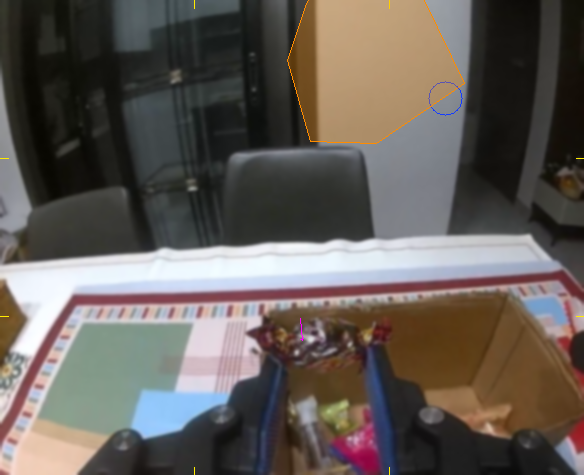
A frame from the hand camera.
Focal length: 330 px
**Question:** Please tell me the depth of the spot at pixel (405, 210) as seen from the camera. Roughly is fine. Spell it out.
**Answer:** one thousand three hundred seventy-five millimetres

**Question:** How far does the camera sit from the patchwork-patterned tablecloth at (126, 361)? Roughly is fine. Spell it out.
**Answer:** four hundred five millimetres

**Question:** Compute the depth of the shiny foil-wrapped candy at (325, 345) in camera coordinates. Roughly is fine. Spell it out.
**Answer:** one hundred seven millimetres

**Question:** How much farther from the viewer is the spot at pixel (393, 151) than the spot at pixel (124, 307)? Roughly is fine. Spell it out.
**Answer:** seven hundred forty millimetres

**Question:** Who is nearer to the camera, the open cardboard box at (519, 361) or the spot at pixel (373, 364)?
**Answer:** the spot at pixel (373, 364)

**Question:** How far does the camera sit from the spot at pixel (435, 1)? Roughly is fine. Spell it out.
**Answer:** nine hundred fifteen millimetres

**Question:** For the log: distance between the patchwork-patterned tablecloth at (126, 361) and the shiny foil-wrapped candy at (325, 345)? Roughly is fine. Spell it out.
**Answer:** four hundred twelve millimetres

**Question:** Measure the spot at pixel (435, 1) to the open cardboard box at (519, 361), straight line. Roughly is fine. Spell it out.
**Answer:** one thousand two hundred fifty millimetres

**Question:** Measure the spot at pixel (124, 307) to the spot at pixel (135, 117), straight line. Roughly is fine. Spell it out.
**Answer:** one thousand one hundred forty-three millimetres

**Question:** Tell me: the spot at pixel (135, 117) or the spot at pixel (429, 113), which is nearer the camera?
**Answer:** the spot at pixel (429, 113)

